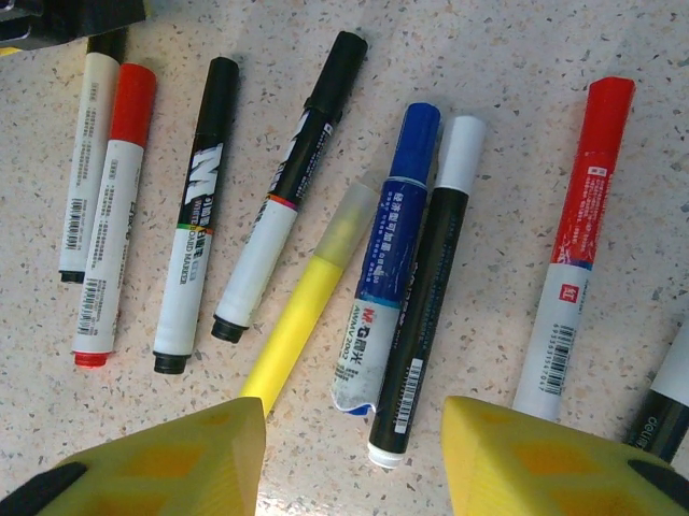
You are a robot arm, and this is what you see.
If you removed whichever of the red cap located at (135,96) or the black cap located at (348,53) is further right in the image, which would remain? the red cap
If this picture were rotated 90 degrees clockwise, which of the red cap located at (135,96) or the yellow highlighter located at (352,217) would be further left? the yellow highlighter
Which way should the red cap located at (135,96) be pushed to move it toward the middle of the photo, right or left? right
